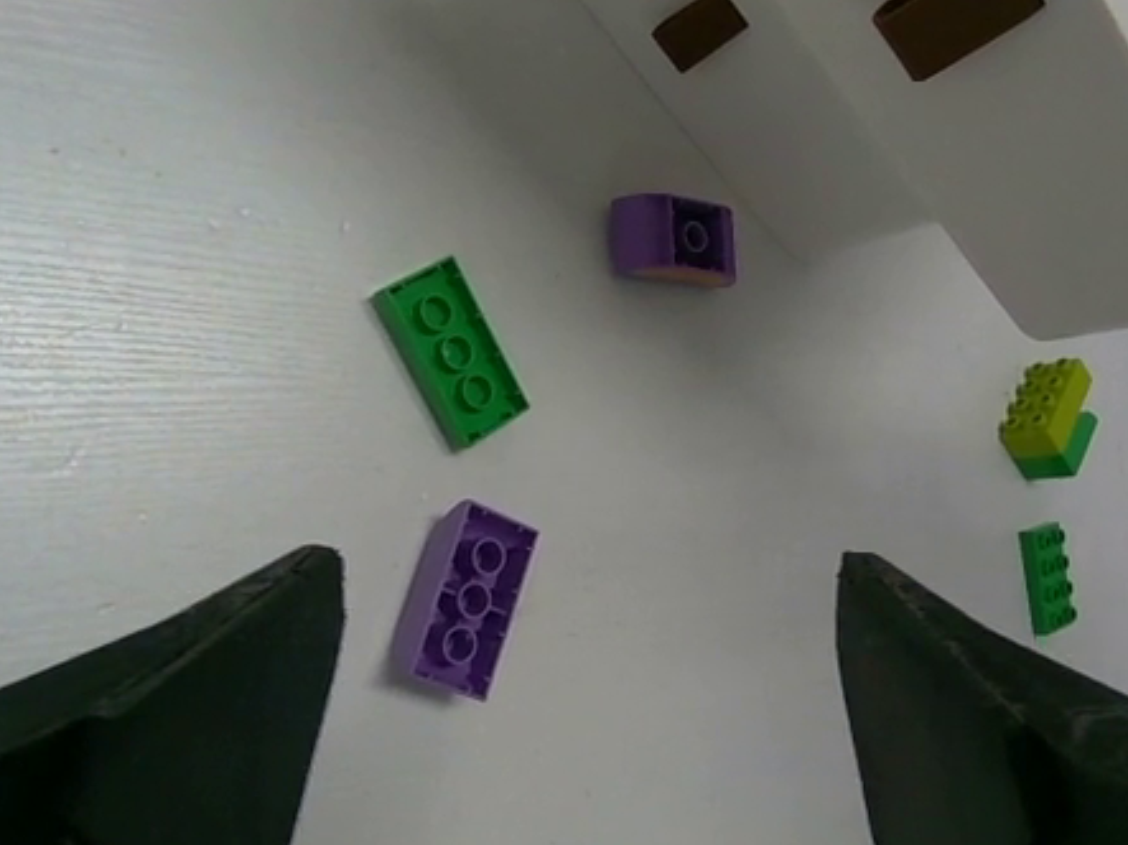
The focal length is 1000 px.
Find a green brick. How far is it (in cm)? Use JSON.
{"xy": [431, 316], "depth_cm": 36.0}
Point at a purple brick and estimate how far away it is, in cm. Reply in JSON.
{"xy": [477, 553], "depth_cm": 36.2}
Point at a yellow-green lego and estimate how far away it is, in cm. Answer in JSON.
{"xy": [1037, 431], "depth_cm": 57.8}
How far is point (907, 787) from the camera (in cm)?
11.1
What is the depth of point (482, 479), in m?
0.376
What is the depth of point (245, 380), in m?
0.325
